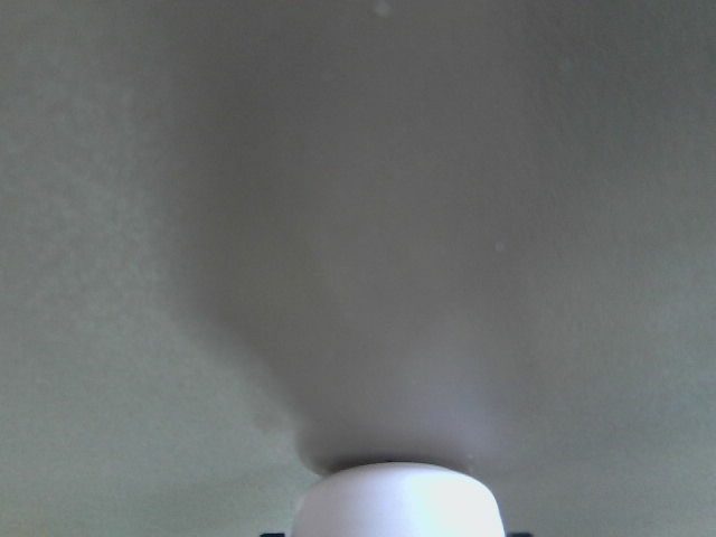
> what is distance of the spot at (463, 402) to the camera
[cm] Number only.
11.2
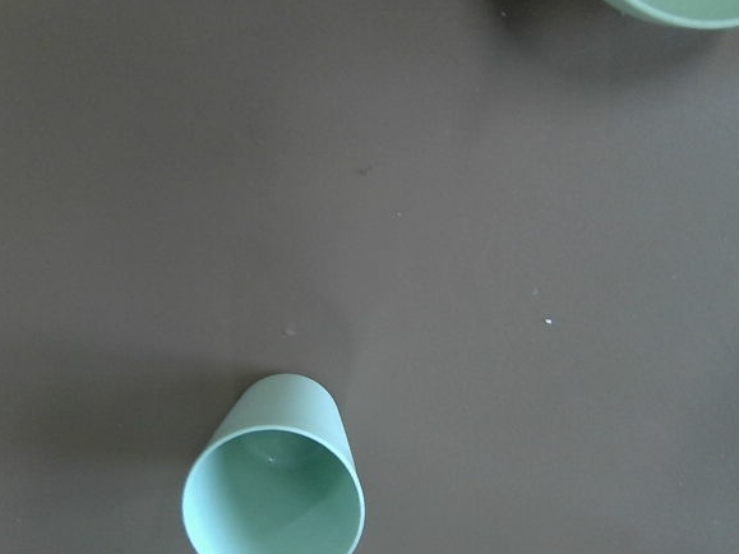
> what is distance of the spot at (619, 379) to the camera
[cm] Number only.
33.4
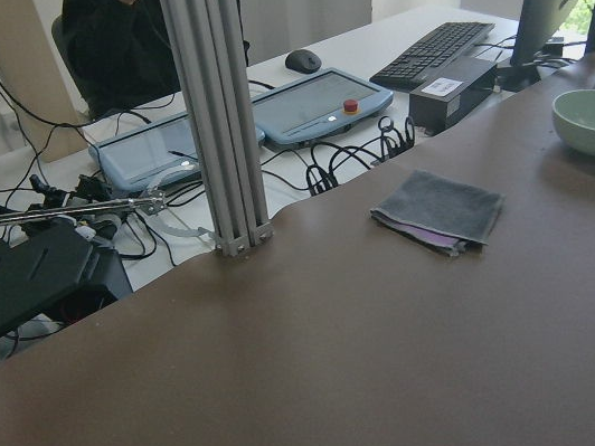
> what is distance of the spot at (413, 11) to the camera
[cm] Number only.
165.4
